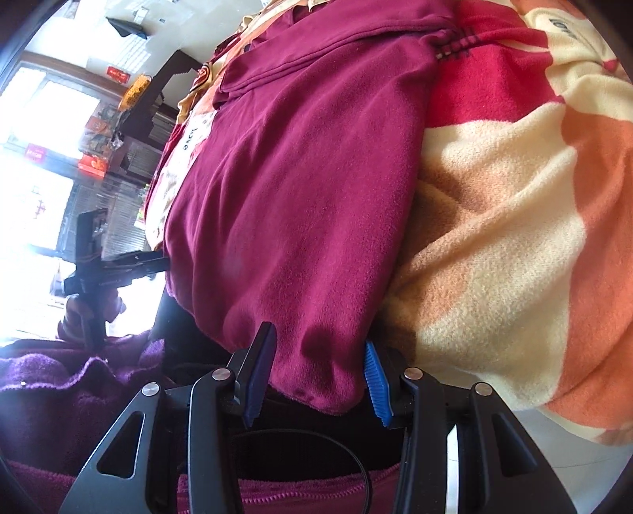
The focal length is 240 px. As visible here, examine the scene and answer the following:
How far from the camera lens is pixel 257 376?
0.083m

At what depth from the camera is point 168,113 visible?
180.2cm

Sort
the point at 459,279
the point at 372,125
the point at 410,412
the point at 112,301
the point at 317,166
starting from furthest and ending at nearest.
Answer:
the point at 112,301 → the point at 317,166 → the point at 372,125 → the point at 459,279 → the point at 410,412

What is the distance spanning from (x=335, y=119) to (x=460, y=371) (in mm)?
191

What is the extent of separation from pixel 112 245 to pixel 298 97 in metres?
2.580

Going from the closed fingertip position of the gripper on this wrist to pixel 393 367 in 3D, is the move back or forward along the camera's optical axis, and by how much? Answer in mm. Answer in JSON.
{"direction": "back", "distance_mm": 45}

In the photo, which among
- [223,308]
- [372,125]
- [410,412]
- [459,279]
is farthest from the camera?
[223,308]

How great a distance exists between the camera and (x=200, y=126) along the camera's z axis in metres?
0.390

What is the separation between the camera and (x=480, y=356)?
9.2 centimetres

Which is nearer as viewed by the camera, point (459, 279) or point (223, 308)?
point (459, 279)

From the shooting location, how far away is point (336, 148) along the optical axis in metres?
0.161

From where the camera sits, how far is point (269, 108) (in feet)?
0.708

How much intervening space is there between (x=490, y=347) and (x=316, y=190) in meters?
0.144

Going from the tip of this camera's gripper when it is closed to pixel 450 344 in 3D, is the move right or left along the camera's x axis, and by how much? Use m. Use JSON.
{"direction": "right", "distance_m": 0.063}

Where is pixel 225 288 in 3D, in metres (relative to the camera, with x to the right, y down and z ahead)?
(-0.084, 0.021, 0.213)

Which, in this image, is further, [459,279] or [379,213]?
[379,213]

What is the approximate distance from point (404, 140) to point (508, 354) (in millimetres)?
130

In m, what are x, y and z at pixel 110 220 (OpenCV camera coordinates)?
(-2.020, -0.441, 1.710)

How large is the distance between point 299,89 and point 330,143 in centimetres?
9.7

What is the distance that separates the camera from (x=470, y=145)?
10.4cm

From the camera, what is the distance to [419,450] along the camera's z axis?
0.046m

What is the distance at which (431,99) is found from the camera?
12.9 centimetres

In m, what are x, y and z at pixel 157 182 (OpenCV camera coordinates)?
(-0.362, -0.189, 0.443)

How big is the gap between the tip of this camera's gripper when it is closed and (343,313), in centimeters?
1.9

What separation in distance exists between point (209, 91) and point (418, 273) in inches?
23.09

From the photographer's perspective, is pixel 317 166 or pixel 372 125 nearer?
pixel 372 125

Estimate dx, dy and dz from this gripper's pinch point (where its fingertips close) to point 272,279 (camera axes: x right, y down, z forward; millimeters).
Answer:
(-32, -27, 38)
